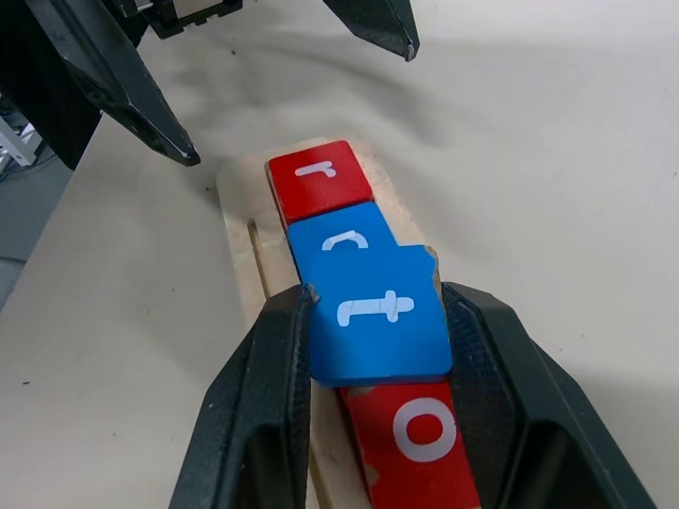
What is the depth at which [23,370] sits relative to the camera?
121 millimetres

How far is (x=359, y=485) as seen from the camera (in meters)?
0.09

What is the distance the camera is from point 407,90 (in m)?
0.19

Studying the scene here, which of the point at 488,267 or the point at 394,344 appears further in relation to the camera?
the point at 488,267

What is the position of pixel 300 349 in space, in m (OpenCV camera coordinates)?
(-0.006, 0.017, 0.075)

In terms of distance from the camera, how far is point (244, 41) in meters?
0.22

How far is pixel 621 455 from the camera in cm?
5.7

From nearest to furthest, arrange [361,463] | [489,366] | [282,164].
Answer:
[489,366]
[361,463]
[282,164]

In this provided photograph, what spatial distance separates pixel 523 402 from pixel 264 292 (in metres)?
0.09

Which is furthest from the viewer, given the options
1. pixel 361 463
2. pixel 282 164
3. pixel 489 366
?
pixel 282 164

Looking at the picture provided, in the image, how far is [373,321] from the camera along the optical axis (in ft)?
0.30

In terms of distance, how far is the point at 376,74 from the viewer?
19.7 centimetres

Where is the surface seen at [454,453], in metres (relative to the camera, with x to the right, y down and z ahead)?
(0.026, 0.044, 0.092)

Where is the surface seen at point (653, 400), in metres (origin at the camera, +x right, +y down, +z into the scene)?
(0.079, 0.036, 0.103)

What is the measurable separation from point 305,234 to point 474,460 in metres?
0.08

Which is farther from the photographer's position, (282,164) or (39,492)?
(282,164)

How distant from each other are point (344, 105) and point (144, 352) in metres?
0.13

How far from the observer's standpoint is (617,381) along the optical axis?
10.6 cm

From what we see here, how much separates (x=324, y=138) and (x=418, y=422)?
117mm

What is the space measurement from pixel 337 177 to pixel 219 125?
0.238ft

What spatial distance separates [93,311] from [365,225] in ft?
0.29

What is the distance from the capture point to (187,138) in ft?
0.34

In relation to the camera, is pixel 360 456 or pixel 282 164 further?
pixel 282 164
